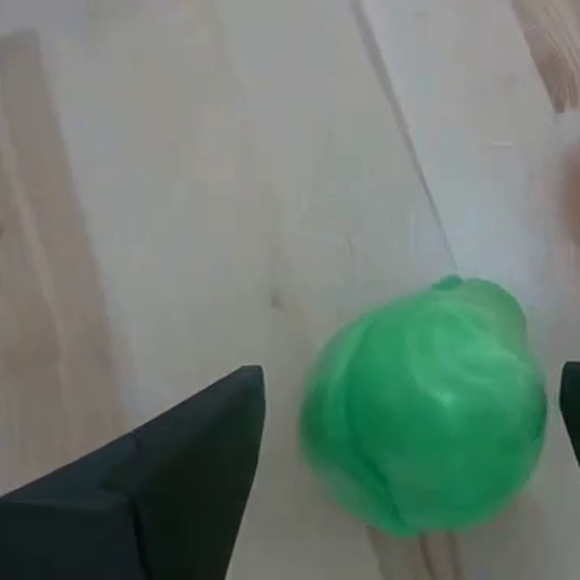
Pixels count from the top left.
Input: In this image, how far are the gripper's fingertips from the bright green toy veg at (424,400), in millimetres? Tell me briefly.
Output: Measured from the fingertips, the bright green toy veg at (424,400) is 12 millimetres away.
